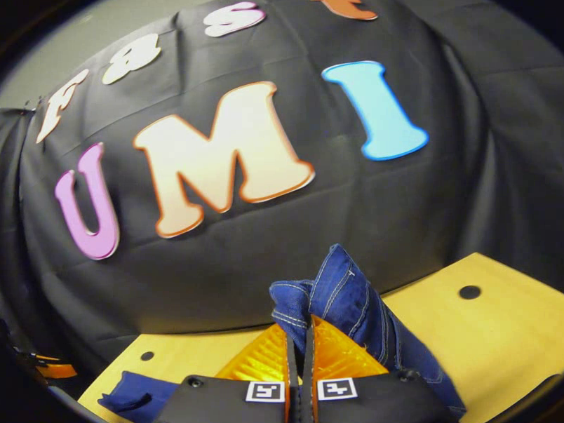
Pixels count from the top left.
1. Let me check the distance from the spot at pixel column 114, row 206 to the spot at pixel column 358, row 186. Use millimeters. Reply in plain English.
The distance from the spot at pixel column 114, row 206 to the spot at pixel column 358, row 186 is 683 millimetres.
2. How far back from the spot at pixel column 327, row 355 is the spot at pixel column 346, row 89 along the optical axis, in millimeters? Reply in plain English.
The spot at pixel column 346, row 89 is farther from the camera than the spot at pixel column 327, row 355 by 392 millimetres.
3. Give an estimate of the distance between the spot at pixel column 156, row 348 and the spot at pixel column 346, row 89. Use millimeters. Reply in plain English.
Measured point to point, the spot at pixel column 156, row 348 and the spot at pixel column 346, row 89 are 1132 millimetres apart.
4. Checking: how far is the spot at pixel column 327, row 355 from the spot at pixel column 351, row 356, in millimeters? Reply in plain English.
From the spot at pixel column 327, row 355 to the spot at pixel column 351, row 356 it is 11 millimetres.
5. Distance of the spot at pixel column 114, row 206 from the lens, in millimeters? Reply in plain English.
The estimated depth of the spot at pixel column 114, row 206 from the camera is 536 millimetres.
6. What's the depth of the spot at pixel column 358, row 186 in this frame, in millimeters? Reply in plain English.
The spot at pixel column 358, row 186 has a depth from the camera of 501 millimetres.
7. Camera-to-spot at pixel column 156, row 348 range, in millimeters? Reply in plain English.
The z-distance from the camera to the spot at pixel column 156, row 348 is 592 millimetres.
8. Of the spot at pixel column 351, row 356 and the spot at pixel column 163, row 193, which lies nearer to the camera? Reply in plain English.
Of the spot at pixel column 351, row 356 and the spot at pixel column 163, row 193, the lower depth value goes to the spot at pixel column 351, row 356.
